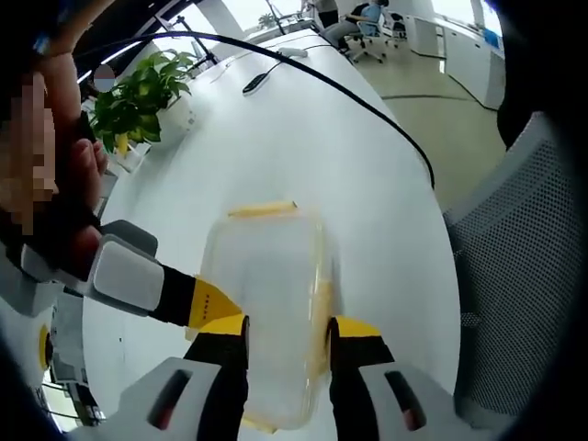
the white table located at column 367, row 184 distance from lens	217 millimeters
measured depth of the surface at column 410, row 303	150 millimeters
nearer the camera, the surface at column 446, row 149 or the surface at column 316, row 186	the surface at column 316, row 186
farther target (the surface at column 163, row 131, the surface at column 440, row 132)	the surface at column 440, row 132
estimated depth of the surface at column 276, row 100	378 millimeters
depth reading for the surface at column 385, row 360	60 millimeters
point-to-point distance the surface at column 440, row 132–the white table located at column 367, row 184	1583 millimeters
